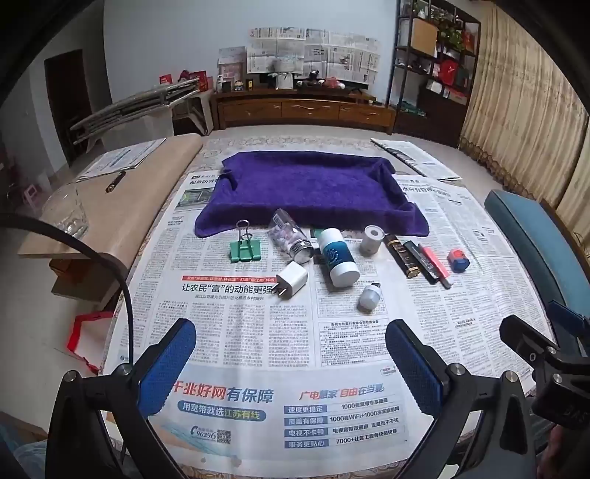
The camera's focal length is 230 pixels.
<question>how far is pixel (466, 378) from pixel (160, 228) in real life
(Unit: cm)</question>
<answer>~42.5 cm</answer>
<question>how far is pixel (404, 128) from pixel (214, 83) in real life
(Unit: cm)</question>
<answer>~210.7 cm</answer>
<question>how far is pixel (173, 290) from pixel (232, 327) in real life
(Unit: cm)</question>
<answer>~10.1 cm</answer>
<question>I need to know: is pixel (160, 228) nearer the camera than pixel (214, 83) is? (Y/N)</question>
<answer>Y</answer>
<question>what depth is pixel (232, 150) at
(Unit: cm)</question>
<answer>~56.2 cm</answer>
<question>Could you estimate how far pixel (466, 378) is from the camera? (Unit: cm)</question>
<answer>~5.4 cm</answer>
